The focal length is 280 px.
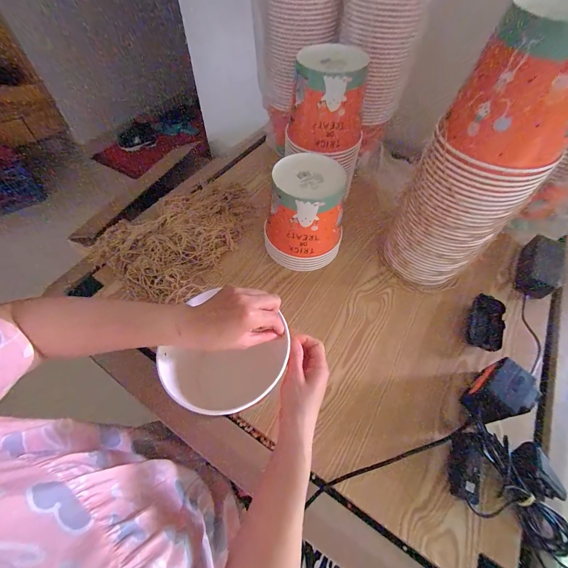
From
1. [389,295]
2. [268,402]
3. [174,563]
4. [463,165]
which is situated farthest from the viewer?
[389,295]

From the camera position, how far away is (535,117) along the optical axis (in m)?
0.301

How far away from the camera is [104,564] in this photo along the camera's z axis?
228mm

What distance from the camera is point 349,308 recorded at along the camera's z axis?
0.529 m

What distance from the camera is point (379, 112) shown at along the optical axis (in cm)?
63.5

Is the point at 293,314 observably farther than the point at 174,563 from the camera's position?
Yes

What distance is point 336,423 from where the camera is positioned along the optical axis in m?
0.422

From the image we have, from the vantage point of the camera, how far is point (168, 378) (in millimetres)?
331

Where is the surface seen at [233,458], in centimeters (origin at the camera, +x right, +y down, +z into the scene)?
(-7.5, 25.8, 40.7)

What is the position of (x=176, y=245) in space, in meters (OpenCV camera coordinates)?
(-0.215, -0.078, 0.552)

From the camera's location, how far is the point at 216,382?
395 mm

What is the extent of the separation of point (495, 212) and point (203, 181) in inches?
24.06

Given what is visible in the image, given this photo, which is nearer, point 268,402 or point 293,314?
point 268,402

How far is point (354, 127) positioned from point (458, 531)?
65.0 centimetres

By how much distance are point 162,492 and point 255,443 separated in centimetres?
13.1

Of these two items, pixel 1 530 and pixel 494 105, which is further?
pixel 494 105

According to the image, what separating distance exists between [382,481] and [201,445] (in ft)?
0.875

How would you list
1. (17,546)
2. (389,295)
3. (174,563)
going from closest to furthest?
(17,546) < (174,563) < (389,295)

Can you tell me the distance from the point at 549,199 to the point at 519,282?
0.174 m

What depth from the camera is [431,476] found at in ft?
1.263

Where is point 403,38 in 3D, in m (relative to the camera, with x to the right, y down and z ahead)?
(0.237, -0.485, 0.544)

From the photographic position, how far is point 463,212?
409 mm

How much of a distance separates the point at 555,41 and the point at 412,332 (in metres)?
0.404
